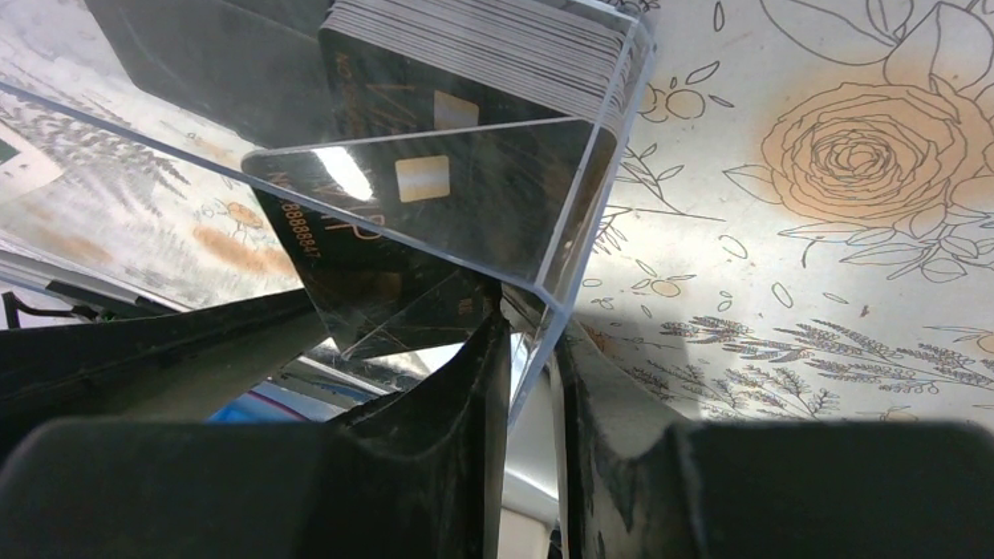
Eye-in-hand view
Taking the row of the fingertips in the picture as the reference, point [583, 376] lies below it.
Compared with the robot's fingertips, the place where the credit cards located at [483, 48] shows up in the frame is higher.
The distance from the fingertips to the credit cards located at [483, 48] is 7.0 centimetres.
